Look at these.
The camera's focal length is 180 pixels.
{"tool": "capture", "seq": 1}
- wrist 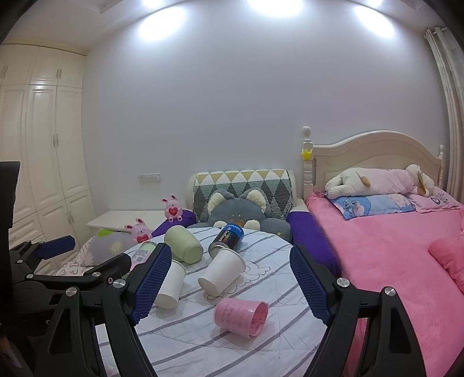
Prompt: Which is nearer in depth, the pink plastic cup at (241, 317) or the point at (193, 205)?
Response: I'd say the pink plastic cup at (241, 317).

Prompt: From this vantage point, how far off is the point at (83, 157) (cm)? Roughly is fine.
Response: Estimated at 157 centimeters.

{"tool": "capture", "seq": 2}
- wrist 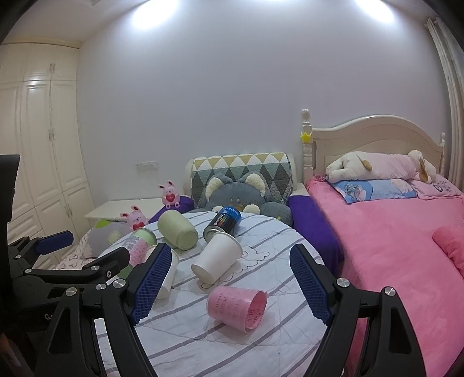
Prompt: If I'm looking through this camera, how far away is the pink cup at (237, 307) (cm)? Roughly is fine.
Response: About 20 centimeters.

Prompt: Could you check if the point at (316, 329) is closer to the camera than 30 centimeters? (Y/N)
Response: Y.

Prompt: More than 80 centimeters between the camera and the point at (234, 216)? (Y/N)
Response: N.

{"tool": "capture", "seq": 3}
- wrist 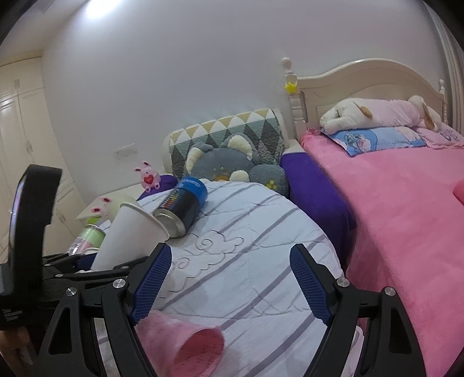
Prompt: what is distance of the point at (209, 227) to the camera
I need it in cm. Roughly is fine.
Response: Around 30 centimeters.

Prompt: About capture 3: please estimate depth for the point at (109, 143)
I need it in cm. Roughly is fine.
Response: Roughly 126 centimeters from the viewpoint.

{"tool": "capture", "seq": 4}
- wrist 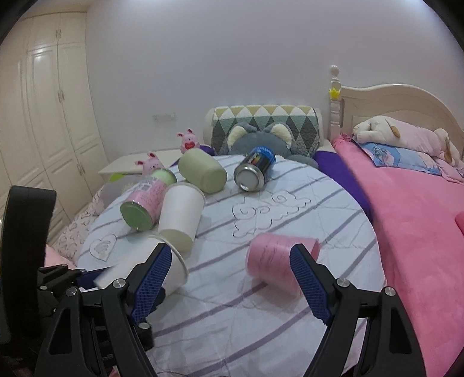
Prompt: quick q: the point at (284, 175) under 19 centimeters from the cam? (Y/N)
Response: N.

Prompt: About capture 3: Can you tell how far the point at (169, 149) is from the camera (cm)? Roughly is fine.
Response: Depth: 107 centimeters.

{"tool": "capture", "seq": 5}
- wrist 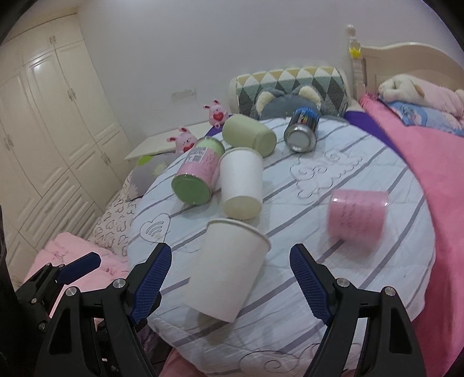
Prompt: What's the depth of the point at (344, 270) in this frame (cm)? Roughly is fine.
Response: Close to 15 centimeters.

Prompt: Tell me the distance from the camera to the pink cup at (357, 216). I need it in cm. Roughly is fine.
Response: About 15 centimeters from the camera.

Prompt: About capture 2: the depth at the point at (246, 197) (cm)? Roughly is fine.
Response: Around 103 centimeters.

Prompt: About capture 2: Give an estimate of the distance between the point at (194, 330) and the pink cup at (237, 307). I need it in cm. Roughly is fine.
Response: Roughly 9 centimeters.

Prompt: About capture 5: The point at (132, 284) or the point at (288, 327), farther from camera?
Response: The point at (288, 327) is more distant.

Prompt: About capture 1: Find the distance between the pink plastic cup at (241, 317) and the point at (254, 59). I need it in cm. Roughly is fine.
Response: About 146 centimeters.

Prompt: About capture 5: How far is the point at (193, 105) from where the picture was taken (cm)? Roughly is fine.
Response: Looks like 138 centimeters.

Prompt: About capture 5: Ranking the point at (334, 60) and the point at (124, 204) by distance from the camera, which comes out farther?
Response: the point at (124, 204)

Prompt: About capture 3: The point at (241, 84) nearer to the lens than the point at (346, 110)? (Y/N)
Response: N.

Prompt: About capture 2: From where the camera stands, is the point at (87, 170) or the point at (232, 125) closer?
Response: It looks like the point at (232, 125) is nearer.

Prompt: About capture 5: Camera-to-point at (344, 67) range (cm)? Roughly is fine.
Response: 83 centimeters from the camera.

